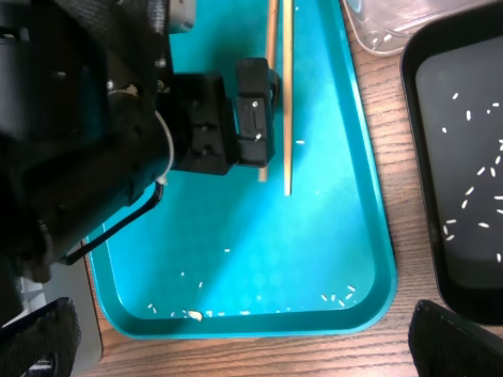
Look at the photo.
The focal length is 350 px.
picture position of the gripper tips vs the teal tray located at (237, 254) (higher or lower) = Lower.
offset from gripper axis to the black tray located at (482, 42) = Right by 15.7 centimeters; up by 6.6 centimeters.
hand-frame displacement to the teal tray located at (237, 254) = Left by 0.6 centimeters; down by 11.2 centimeters; forward by 19.0 centimeters.
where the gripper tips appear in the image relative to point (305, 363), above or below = Above.
